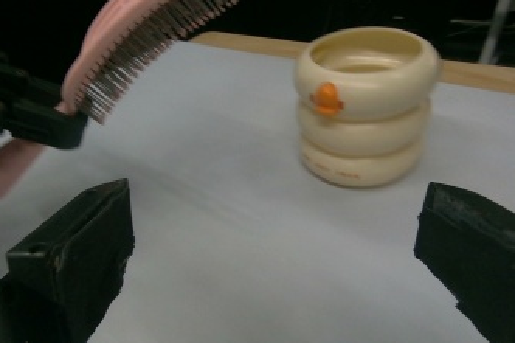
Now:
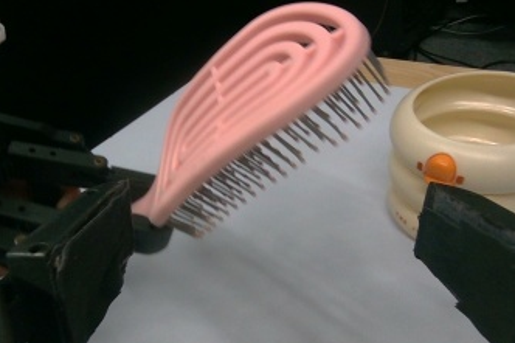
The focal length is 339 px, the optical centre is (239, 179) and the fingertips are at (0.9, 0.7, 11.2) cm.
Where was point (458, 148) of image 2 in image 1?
[341, 78]
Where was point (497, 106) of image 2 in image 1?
[377, 59]
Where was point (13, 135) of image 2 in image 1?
out of view
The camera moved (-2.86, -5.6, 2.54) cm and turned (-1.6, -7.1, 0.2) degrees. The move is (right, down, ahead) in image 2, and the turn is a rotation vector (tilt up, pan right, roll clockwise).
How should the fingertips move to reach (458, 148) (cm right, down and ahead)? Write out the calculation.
Same point in image 1: (341, 78)
Lens distortion: small
Without the rotation = (341, 78) rotated by (1.6, 7.1, -0.2) degrees = (390, 62)
Disparity in y = 62 - 148 = -86 px
Pixels from centre = 62 - 179 = -117 px
Depth = (focal length × move down - pixels from centre × move ahead) / disparity = (339 × (-5.6) - (-117) × 2.54) / (-86) = (-1898.4 - (-297.18)) / (-86) = -1601.22 / (-86) = 18.6 cm
Right of the camera = (x - centre x) × depth / focal length = (458 - 239) × 18.6 / 339 = 12.0 cm
Down from the camera = (y - centre y) × depth / focal length = (148 - 179) × 18.6 / 339 = -1.7 cm
Offset = (right, down, depth) - fingertips = (12.0, -1.7, 18.6) - (0.9, 0.7, 11.2) = (11.1, -2.4, 7.4) cm
Between the fingers? no
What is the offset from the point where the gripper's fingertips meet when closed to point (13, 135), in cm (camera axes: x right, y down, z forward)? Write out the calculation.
Same point in image 1: out of view, so can't triangulate
Depth by eye ≈ 17.8 cm
Right of the camera = (x - centre x) × depth / focal length = (13 - 239) × 17.8 / 339 = -11.9 cm
Down from the camera = (y - centre y) × depth / focal length = (135 - 179) × 17.8 / 339 = -2.3 cm
Offset = (right, down, depth) - fingertips = (-11.9, -2.3, 17.8) - (0.9, 0.7, 11.2) = (-12.8, -3.0, 6.6) cm
Between the fingers? no
